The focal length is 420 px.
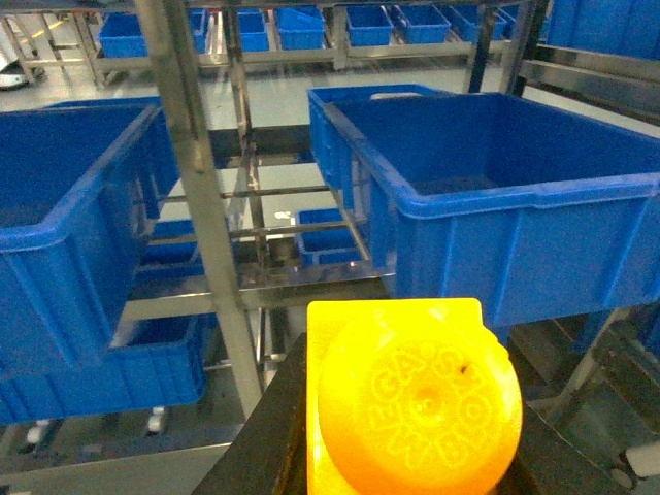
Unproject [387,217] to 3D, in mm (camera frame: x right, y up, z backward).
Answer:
(55, 47, -476)

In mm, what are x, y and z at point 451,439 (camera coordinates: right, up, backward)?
(16, -27, -61)

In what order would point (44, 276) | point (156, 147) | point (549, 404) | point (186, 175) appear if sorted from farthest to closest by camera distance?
point (549, 404) > point (156, 147) > point (186, 175) > point (44, 276)

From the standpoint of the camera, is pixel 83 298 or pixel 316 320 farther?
pixel 83 298

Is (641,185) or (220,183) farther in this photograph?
(220,183)

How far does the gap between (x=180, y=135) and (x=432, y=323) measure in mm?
418

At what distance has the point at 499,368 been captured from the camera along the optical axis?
0.065 meters

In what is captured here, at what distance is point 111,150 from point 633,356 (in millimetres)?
1048

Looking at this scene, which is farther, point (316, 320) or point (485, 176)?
point (485, 176)

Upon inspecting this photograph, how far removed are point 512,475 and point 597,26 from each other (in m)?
1.288

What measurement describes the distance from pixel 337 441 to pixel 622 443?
4.387 feet

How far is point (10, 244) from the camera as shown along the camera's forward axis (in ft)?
1.093

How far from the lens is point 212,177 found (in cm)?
45.4

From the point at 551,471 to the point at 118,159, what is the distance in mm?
553

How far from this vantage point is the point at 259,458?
6.2cm

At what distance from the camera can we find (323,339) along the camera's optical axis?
7.7cm

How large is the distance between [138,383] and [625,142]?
931mm

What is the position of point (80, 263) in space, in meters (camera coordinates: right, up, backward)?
(-0.247, -0.005, -0.396)

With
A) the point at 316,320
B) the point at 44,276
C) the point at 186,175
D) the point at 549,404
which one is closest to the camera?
the point at 316,320

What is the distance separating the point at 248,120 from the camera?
1.137 m

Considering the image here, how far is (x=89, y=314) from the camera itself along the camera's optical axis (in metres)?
0.421

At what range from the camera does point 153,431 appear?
0.850 metres

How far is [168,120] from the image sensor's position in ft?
1.361
